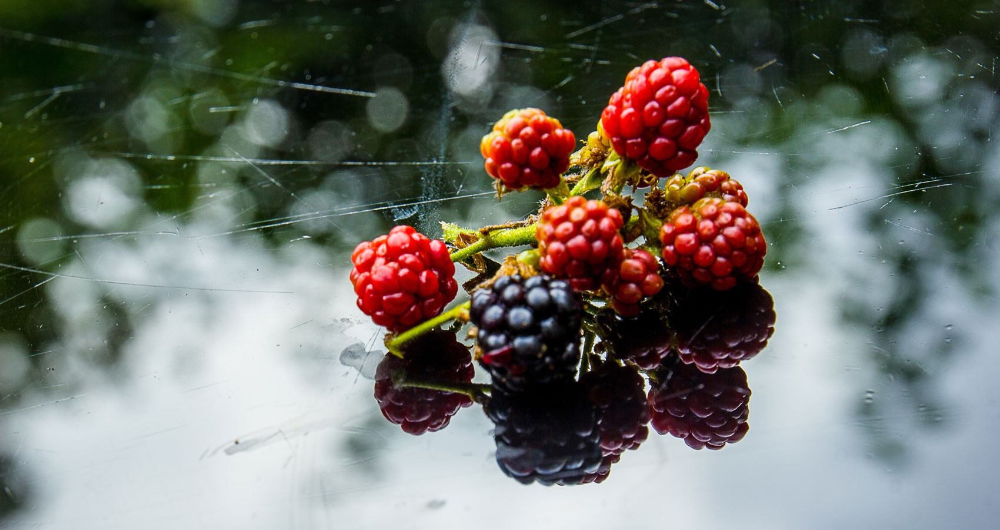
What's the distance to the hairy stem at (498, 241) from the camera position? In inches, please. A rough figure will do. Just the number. 6
